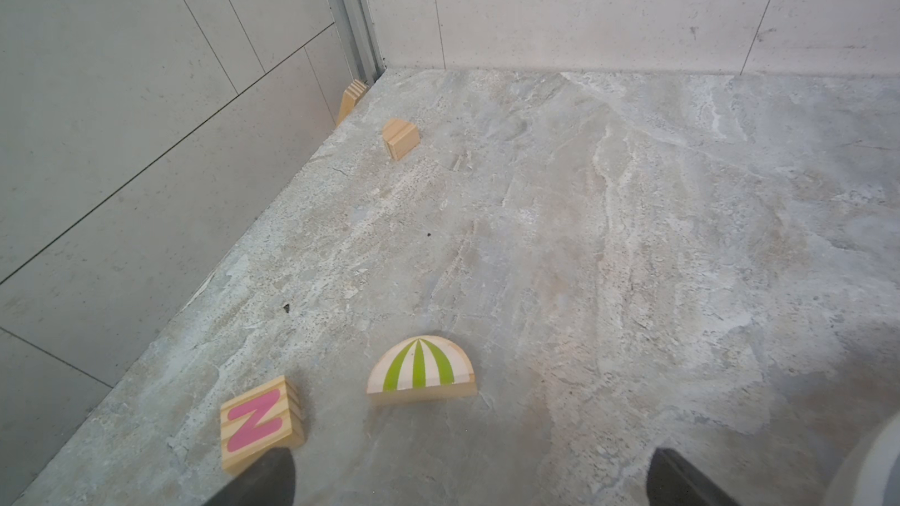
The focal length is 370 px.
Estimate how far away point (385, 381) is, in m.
0.170
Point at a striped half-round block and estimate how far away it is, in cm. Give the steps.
Location: (426, 368)
Edge pixels: (370, 373), (470, 363)
Apparent span = √((470 - 370)² + (373 - 363)²) = 100 px
Real span ≈ 4.6 cm
Distance from the camera = focal length × real span / apparent span = 370 × 4.6 / 100 = 17.0 cm
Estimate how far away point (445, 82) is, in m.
0.384
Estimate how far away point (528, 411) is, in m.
0.169
